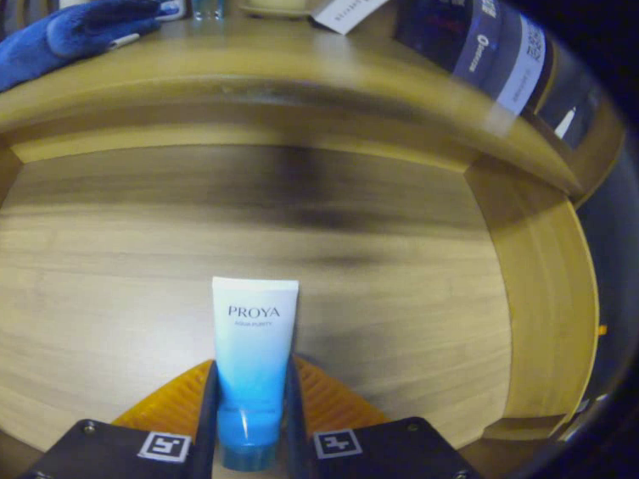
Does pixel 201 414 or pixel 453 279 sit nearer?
pixel 201 414

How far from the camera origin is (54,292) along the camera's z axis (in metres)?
0.12

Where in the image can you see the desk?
(248, 67)

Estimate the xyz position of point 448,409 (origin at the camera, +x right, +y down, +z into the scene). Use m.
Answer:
(0.104, 0.133, 0.147)

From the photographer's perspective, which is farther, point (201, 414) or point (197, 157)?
point (197, 157)

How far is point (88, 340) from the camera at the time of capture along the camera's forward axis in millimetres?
111

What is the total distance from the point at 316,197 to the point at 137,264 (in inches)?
5.51

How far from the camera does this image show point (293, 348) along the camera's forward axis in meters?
0.15

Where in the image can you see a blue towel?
(43, 45)

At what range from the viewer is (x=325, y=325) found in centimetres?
16.0

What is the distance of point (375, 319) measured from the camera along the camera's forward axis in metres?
0.17

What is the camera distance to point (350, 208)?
8.47 inches

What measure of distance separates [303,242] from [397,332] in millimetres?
94

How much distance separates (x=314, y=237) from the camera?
19.2 centimetres

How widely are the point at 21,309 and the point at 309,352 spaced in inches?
8.01

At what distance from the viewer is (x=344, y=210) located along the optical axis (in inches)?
8.36

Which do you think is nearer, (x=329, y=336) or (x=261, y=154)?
(x=329, y=336)

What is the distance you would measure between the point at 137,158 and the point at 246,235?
0.13 meters

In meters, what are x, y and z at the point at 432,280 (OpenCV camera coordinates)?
(0.089, 0.033, 0.201)
